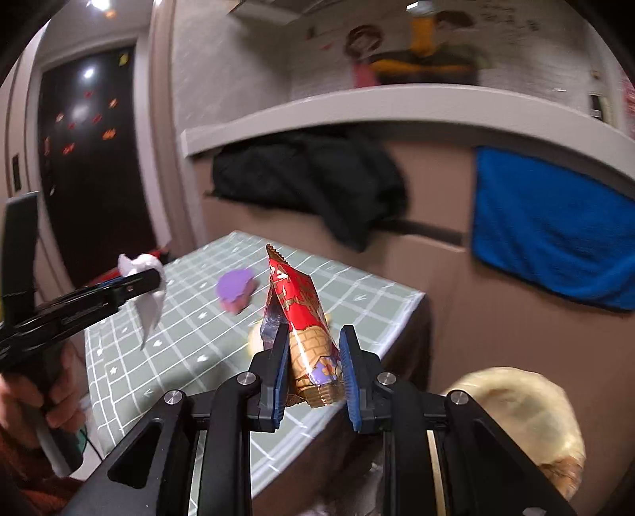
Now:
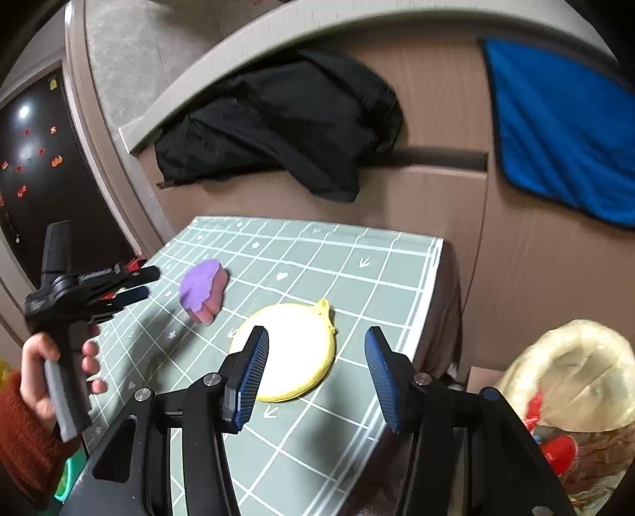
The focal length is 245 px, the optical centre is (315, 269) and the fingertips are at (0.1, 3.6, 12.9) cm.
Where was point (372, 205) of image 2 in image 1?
[375, 257]
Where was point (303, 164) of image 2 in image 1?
[333, 216]
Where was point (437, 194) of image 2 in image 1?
[423, 258]
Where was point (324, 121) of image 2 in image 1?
[354, 191]
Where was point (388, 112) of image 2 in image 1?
[398, 195]
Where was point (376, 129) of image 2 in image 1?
[388, 204]
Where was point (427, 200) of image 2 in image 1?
[415, 261]
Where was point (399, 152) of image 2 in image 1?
[401, 222]
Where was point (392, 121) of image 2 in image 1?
[398, 202]
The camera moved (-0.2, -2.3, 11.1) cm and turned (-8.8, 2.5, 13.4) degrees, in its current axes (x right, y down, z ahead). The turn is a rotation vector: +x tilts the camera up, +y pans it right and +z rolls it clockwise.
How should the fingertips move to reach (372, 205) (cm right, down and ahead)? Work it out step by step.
Same point in image 1: (375, 257)
Lens distortion: small
Without the rotation = (375, 257) rotated by (8.8, -2.5, -13.4) degrees = (356, 207)
Disparity in x = 356 - 372 = -16 px
Pixels from centre = 356 - 315 = 41 px
Depth = (focal length × move right - pixels from centre × move ahead) / disparity = (245 × (-0.2) - 41 × 11.1) / (-16) = (-49 - 455.1) / (-16) = -504.1 / (-16) = 31.5 cm
Right of the camera ≈ 7.6 cm
Down from the camera ≈ -8.7 cm
From the fingertips = (right, down, depth) - fingertips = (7.6, -8.7, 31.5) - (0.1, 3.6, 12.9) = (7.5, -12.3, 18.6) cm
Would closing now pinch that exact spot? no
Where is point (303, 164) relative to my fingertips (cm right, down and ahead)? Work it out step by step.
Same point in image 1: (333, 216)
Lens distortion: too large to triangulate
Depth ≈ 31.1 cm
Right of the camera ≈ -1.6 cm
Down from the camera ≈ -14.3 cm
From the fingertips = (right, down, depth) - fingertips = (-1.6, -14.3, 31.1) - (0.1, 3.6, 12.9) = (-1.7, -17.9, 18.2) cm
Would closing now pinch that exact spot? no
